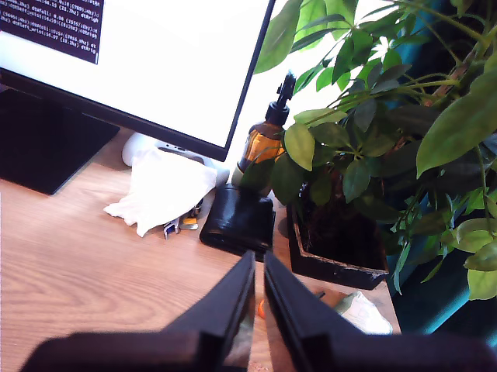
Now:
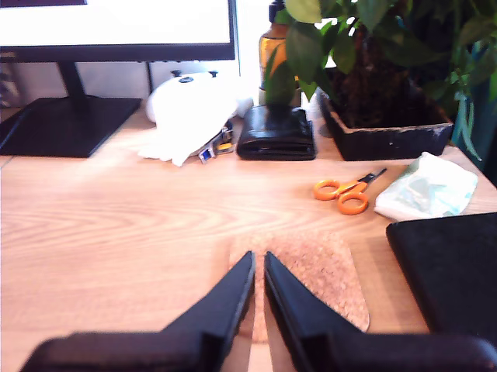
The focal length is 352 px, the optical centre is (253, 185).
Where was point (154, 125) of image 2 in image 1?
[127, 168]
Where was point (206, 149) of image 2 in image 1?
[172, 225]
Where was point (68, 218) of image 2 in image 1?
[17, 278]
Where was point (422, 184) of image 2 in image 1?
hidden
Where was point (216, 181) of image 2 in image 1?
[173, 266]
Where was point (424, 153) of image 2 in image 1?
[358, 292]
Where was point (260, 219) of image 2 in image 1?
hidden
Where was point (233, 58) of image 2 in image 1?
[224, 160]
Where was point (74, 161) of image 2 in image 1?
[35, 196]
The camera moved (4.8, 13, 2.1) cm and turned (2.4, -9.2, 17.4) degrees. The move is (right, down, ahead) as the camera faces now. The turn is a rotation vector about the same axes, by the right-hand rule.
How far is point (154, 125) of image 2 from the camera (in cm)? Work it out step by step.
Same point in image 1: (127, 168)
Lens distortion: small
Corrected for the turn = (127, 168) rotated by (-2.4, 9.2, -17.4) degrees = (190, 212)
Shift in y = 212 − 125 = 87 px
Pixels from centre = 212 − 185 = 27 px
Depth = (focal length × move down − pixels from centre × move ahead) / shift = (352 × 13 − 27 × 2.1) / 87 = (4576 − 56.7) / 87 = 4519.3 / 87 = 51.9 cm
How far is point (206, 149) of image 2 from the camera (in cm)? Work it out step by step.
Same point in image 1: (172, 225)
Lens distortion: small
Corrected for the turn = (172, 225) rotated by (-2.4, 9.2, -17.4) degrees = (246, 253)
Shift in y = 253 − 149 = 104 px
Pixels from centre = 253 − 185 = 68 px
Depth = (focal length × move down − pixels from centre × move ahead) / shift = (352 × 13 − 68 × 2.1) / 104 = (4576 − 142.8) / 104 = 4433.2 / 104 = 42.6 cm
